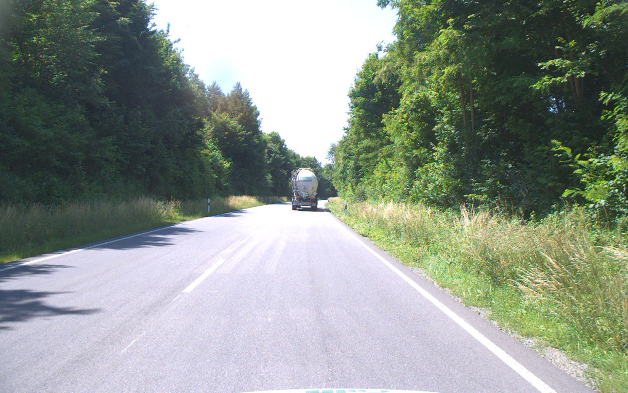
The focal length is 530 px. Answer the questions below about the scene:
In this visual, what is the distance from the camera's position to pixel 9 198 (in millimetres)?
18536

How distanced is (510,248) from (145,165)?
30005 millimetres

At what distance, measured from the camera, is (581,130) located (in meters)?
14.4

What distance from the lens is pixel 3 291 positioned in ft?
25.9

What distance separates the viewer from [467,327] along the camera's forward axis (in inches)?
246

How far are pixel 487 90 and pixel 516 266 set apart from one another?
10.2 meters

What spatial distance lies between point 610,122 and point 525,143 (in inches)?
192

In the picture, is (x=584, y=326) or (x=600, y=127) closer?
(x=584, y=326)

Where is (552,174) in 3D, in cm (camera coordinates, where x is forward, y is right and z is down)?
(1447, 638, -49)

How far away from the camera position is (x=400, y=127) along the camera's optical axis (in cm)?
3287

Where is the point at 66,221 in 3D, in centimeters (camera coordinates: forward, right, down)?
(1611, -772, 82)

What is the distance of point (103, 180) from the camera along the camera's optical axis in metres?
28.5

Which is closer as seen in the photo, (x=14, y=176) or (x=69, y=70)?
(x=14, y=176)

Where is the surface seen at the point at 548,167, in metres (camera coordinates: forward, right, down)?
(14.40, 6.26, -0.67)

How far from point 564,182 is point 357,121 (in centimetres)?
3287

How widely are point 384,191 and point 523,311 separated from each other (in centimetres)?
3122

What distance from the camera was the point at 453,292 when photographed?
28.4 ft

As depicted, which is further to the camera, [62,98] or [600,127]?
[62,98]

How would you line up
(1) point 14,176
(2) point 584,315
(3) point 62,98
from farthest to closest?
1. (3) point 62,98
2. (1) point 14,176
3. (2) point 584,315

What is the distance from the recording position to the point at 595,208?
1217 centimetres

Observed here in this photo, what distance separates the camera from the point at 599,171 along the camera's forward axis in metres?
13.1

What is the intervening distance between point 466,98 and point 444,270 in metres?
13.2

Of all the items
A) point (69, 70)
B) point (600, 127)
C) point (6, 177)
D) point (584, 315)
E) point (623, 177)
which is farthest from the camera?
point (69, 70)
